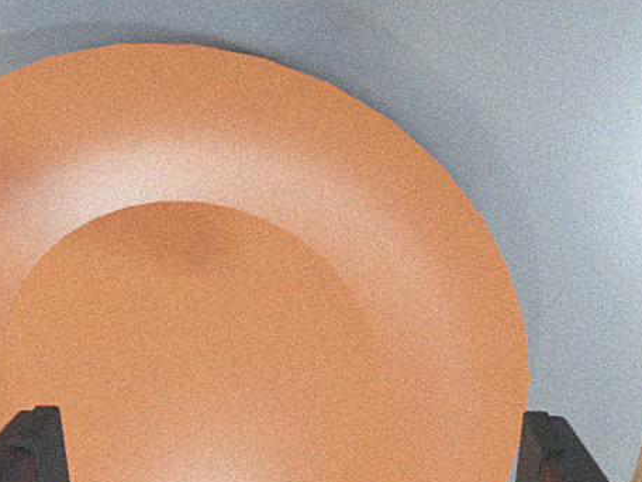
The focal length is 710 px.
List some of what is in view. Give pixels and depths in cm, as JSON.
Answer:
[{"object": "plate", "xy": [190, 333], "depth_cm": 26.2}]

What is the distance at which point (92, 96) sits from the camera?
0.225m

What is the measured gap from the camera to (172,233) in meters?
0.250

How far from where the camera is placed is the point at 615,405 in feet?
0.888

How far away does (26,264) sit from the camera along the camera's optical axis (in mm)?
255

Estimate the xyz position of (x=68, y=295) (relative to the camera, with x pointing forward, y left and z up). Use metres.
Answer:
(0.259, 0.091, -0.020)

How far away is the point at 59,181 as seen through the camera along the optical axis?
240mm

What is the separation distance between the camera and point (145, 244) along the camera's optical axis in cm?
25.2

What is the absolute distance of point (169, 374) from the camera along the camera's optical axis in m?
0.268

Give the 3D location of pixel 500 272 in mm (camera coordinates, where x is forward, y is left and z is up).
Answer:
(235, -60, -11)

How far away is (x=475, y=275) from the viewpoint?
0.782 feet
